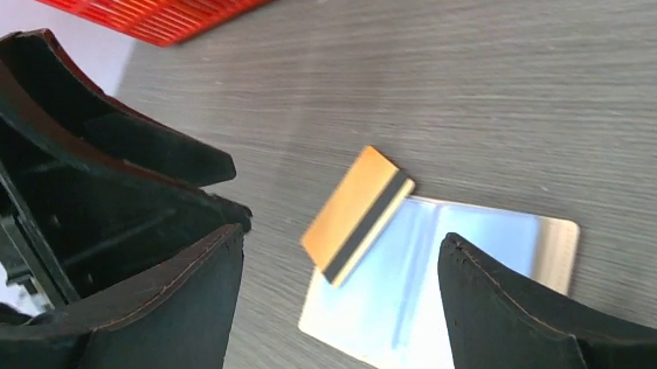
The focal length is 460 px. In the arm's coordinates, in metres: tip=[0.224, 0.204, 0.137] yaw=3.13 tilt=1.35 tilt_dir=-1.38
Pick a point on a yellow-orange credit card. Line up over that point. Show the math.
Yellow-orange credit card: at (374, 186)
Spot straight below the gripper: (496, 291)
Offset right in the picture: about -0.070 m
Offset up in the picture: about 0.074 m
Picture right, in the arm's axes = (cos(yaw), sin(yaw)) = (cos(3.13), sin(3.13)) = (-1.000, 0.012)
Picture up, in the arm's axes = (-sin(yaw), cos(yaw)) = (-0.012, -1.000)
Move = offset right * picture right + offset up * picture up = -0.070 * (-1.000, 0.012) + 0.074 * (-0.012, -1.000) = (0.069, -0.075) m
Target = tip + move = (0.224, 0.204) + (0.069, -0.075) = (0.293, 0.129) m
Length of the move = sqrt(0.069^2 + (-0.075)^2) = 0.102 m
Lined up to begin with (within 0.02 m)? 0.102 >= 0.02, so no
